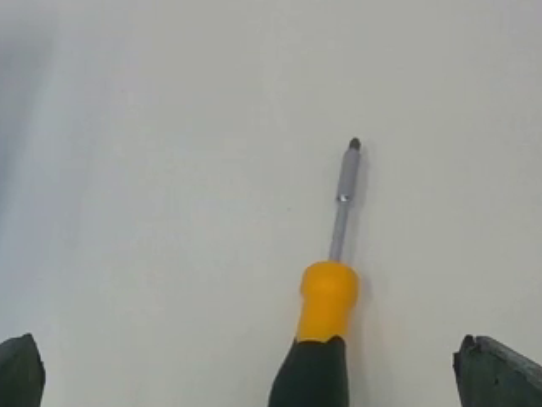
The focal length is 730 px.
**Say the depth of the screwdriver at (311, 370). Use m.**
around 0.285 metres

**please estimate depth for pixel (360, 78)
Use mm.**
around 427 millimetres

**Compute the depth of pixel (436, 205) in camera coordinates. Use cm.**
around 36.6 centimetres

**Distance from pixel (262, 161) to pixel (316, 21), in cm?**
around 11.6 centimetres

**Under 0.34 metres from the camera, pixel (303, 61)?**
nope

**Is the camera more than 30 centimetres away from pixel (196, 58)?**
yep

